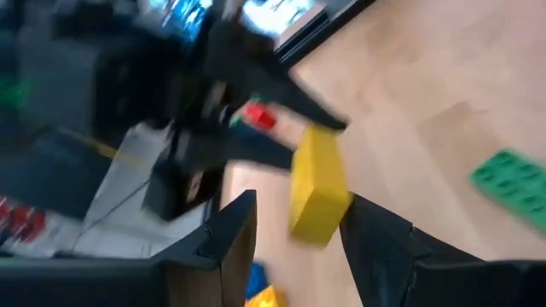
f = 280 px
1. Work out how far the gripper fingertips are from the green block at pixel (508, 178). (Unit: inches) Digits only.
6.4
